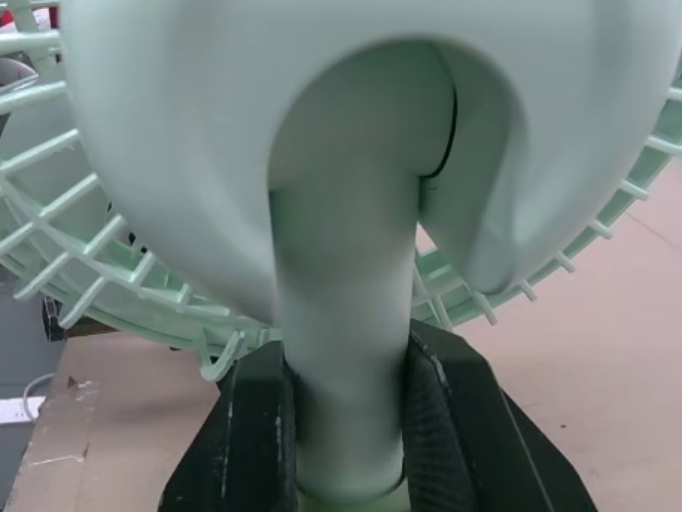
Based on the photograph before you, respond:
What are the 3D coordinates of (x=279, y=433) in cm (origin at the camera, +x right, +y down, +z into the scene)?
(-0.7, 2.0, 6.4)

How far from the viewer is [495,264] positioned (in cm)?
6.2

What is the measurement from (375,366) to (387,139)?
0.033m

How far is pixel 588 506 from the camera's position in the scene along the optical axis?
0.062 m

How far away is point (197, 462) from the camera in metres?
0.064

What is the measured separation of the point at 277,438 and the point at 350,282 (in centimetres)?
2.0

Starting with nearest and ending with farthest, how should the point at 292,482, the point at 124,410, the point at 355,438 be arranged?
the point at 292,482
the point at 355,438
the point at 124,410

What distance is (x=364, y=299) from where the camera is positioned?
72 millimetres

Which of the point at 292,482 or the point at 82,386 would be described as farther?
the point at 82,386

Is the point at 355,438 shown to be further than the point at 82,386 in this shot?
No

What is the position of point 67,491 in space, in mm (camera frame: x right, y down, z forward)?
(-102, 88, 205)

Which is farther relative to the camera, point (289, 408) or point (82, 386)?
point (82, 386)

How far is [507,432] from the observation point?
65 mm

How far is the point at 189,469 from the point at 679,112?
9.1 cm

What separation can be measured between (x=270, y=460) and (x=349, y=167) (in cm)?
3.2

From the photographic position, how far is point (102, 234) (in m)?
0.087

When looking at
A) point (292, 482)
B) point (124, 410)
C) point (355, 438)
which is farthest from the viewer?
point (124, 410)

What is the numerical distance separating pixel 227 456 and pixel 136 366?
0.753 feet

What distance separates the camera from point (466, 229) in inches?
2.50

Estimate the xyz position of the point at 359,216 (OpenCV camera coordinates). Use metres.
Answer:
(0.002, -0.004, 0.065)

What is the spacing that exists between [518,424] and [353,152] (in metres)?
0.036

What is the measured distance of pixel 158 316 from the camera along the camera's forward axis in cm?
10.2

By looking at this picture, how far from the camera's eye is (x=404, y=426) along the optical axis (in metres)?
0.087
